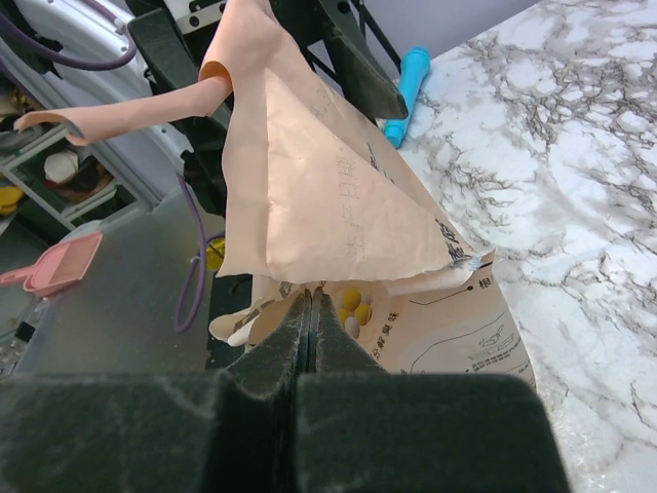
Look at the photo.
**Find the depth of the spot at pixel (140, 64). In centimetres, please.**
It's 38.0 cm away.

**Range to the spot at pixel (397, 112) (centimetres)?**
I'd say 22.5 cm.

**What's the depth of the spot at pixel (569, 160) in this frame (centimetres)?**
I'd estimate 42.2 cm.

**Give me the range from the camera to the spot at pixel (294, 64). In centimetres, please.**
The camera is 15.7 cm from the spot at pixel (294, 64).

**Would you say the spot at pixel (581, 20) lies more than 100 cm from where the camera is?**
no

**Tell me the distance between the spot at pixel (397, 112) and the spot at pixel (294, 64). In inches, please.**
~3.3 in

